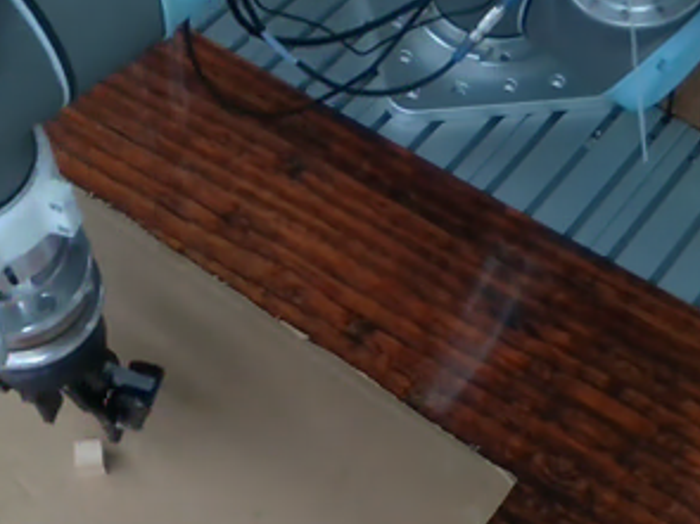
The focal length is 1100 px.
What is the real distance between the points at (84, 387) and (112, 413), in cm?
4.0
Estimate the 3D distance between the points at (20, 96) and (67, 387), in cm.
25.0
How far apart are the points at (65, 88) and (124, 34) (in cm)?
3.5
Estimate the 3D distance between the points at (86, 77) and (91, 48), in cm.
1.4
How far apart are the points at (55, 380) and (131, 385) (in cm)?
5.2
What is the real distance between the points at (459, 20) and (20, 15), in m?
0.636
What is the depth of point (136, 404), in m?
0.663
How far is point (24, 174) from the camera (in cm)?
49.1
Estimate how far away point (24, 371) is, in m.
0.614
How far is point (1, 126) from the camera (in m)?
0.454
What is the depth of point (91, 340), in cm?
62.9
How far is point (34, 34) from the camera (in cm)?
44.8
